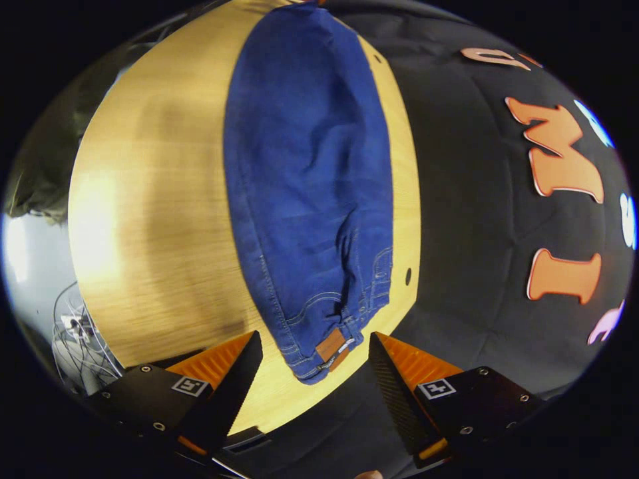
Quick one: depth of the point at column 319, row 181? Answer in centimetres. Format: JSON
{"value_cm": 19.6}
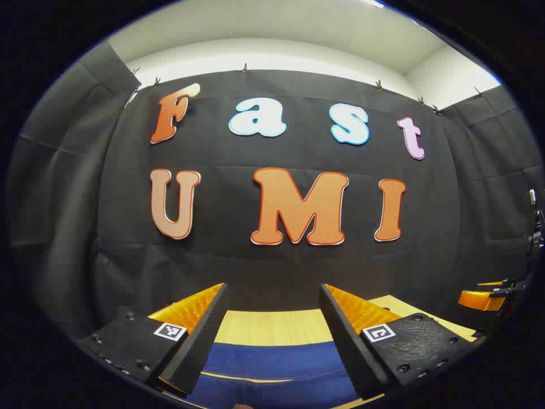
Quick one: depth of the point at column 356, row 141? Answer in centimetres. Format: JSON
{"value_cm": 77.8}
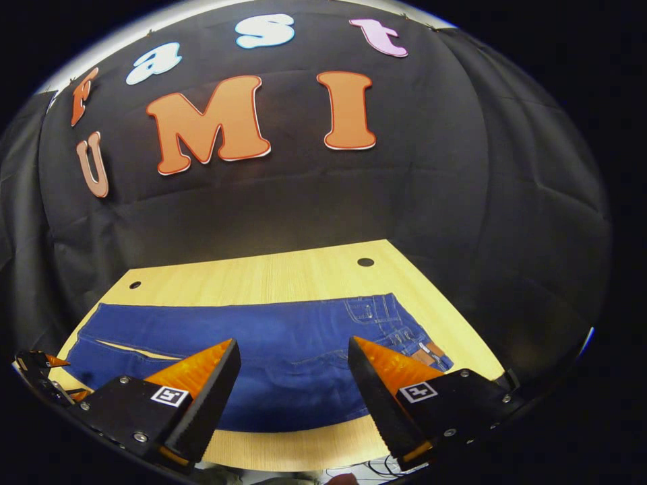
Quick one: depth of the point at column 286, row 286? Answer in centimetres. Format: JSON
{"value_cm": 52.7}
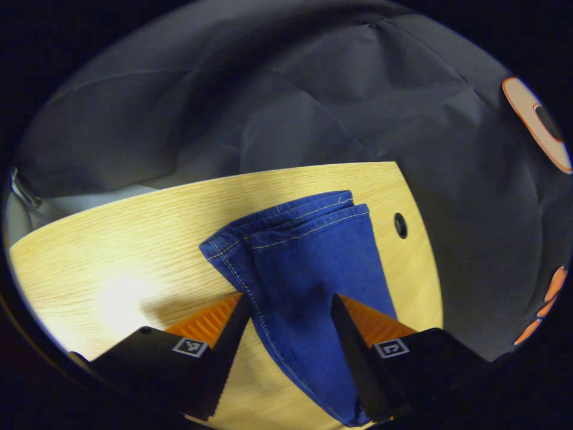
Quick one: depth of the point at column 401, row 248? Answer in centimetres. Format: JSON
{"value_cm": 29.2}
